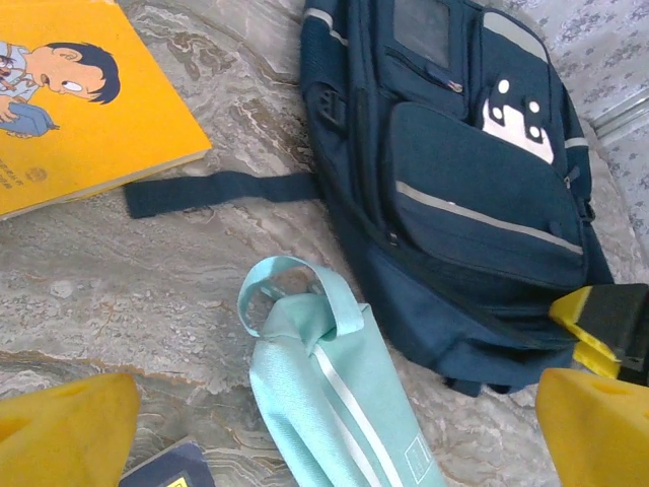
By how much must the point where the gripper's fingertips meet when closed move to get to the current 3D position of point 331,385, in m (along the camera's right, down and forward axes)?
(0.003, 0.041, 0.118)

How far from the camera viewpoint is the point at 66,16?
0.26 m

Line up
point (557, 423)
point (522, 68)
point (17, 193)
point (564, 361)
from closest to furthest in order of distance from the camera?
point (557, 423) → point (17, 193) → point (564, 361) → point (522, 68)

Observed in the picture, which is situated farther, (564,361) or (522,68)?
(522,68)

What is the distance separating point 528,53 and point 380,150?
0.28m

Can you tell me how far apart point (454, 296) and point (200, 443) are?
0.606 feet

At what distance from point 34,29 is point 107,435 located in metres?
0.28

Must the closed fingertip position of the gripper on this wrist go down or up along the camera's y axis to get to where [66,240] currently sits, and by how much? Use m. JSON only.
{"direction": "up", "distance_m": 0.036}

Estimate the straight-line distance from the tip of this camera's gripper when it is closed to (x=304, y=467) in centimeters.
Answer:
13.8

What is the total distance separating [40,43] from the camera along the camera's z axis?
24.8 cm

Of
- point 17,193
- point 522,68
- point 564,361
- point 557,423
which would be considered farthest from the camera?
point 522,68

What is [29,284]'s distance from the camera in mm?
213

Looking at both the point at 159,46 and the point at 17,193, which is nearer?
the point at 17,193

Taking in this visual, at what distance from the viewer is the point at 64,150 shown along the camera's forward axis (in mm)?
231

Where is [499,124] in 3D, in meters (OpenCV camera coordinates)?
(0.174, -0.117, 0.387)

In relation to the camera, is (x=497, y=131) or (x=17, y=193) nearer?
(x=17, y=193)

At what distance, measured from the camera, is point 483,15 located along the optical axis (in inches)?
16.89

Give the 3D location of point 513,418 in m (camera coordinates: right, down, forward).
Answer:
(0.174, 0.158, 0.357)

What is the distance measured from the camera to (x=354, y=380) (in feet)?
0.72

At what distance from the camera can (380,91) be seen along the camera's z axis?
34.0cm

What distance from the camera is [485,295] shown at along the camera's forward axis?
31.2cm

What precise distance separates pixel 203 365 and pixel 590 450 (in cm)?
21.2

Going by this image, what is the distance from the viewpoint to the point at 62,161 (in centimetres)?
22.8

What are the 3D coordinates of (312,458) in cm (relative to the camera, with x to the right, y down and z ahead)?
(-0.5, 11.0, 20.4)

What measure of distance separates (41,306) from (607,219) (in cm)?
71.2

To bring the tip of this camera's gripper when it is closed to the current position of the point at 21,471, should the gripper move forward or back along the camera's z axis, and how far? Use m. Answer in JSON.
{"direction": "back", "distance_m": 0.032}

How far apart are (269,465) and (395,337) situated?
0.12 m
